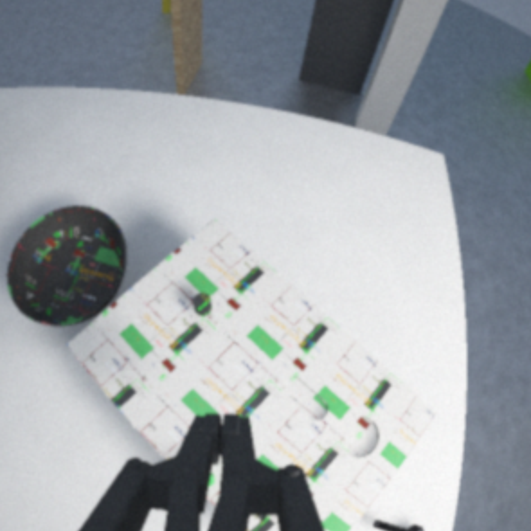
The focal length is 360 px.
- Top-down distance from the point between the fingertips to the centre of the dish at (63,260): 17.1 centimetres
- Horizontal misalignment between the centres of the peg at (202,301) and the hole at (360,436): 11.9 centimetres
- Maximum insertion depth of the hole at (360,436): 0.4 centimetres
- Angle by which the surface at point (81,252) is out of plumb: 90 degrees
